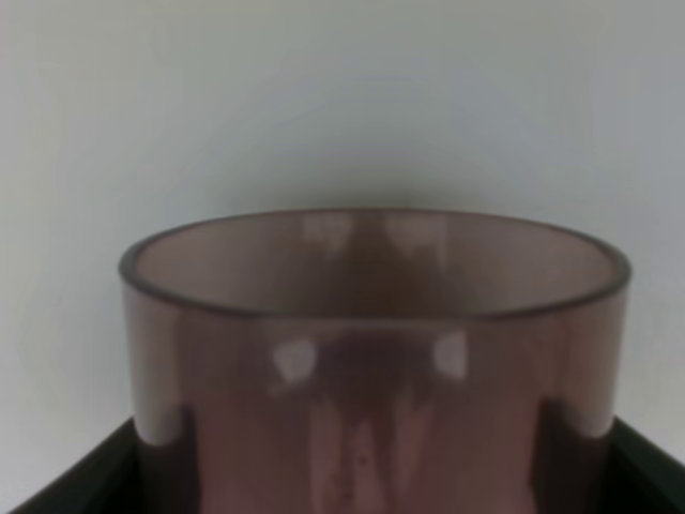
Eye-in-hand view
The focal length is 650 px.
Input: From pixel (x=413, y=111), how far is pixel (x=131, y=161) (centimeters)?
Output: ~5 centimeters
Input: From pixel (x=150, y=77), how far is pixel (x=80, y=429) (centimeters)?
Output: ~7 centimeters
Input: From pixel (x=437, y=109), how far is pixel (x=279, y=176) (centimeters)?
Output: ~3 centimeters
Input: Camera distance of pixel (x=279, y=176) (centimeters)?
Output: ~12 centimeters
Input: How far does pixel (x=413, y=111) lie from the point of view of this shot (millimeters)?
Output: ~119 millimeters
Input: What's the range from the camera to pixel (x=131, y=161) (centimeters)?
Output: ~12 centimeters
